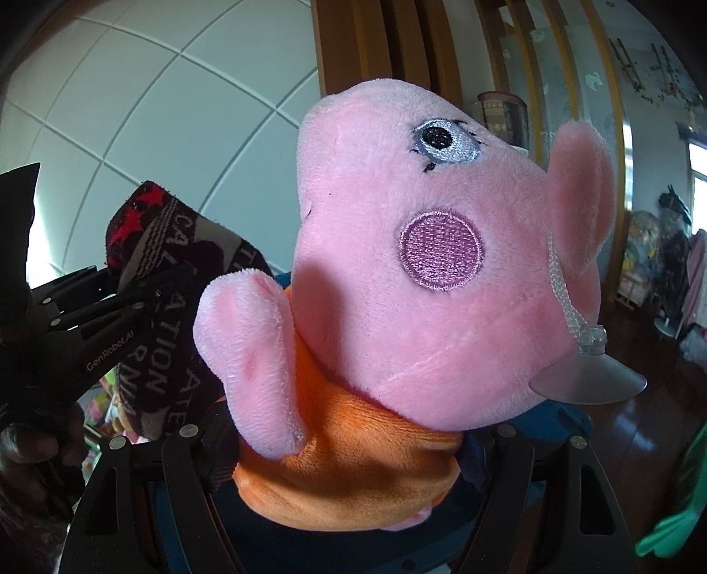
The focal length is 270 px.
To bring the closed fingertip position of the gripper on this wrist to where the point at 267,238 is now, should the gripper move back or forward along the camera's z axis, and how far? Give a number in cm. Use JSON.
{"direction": "forward", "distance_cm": 69.7}

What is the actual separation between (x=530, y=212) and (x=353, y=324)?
0.06m

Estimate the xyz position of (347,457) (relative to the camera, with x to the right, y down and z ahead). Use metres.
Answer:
(-0.001, 0.047, 0.072)

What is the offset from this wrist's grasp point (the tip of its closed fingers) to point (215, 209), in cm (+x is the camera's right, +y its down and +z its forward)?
(-41.0, -31.3, 59.9)

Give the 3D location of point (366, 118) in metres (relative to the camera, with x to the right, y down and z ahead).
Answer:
(0.005, -0.054, 0.068)

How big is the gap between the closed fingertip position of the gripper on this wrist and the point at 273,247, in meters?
0.79

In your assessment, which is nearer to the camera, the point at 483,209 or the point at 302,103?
the point at 483,209

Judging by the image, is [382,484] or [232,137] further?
[232,137]

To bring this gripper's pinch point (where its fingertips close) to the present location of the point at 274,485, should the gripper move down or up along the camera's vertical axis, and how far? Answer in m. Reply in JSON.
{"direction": "down", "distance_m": 0.026}

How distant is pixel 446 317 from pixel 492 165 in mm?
44

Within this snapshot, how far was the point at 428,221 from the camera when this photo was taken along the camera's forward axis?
0.216 feet

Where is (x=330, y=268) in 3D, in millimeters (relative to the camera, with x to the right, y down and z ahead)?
(-6, -9, 78)

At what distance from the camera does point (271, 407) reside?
0.211 ft

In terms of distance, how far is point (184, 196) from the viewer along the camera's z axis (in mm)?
670

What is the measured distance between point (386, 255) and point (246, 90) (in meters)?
0.88

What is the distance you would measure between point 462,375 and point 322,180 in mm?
68

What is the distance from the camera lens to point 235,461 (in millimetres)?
75

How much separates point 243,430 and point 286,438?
0.01 m

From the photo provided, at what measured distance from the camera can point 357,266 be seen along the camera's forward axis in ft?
0.24

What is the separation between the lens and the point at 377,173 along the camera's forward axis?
69mm

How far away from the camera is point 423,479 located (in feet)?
0.24

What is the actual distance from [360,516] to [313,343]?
2.47 inches

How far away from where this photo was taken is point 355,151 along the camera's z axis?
7.0cm

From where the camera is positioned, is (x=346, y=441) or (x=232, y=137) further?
(x=232, y=137)

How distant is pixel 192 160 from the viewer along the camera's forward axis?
0.64 meters
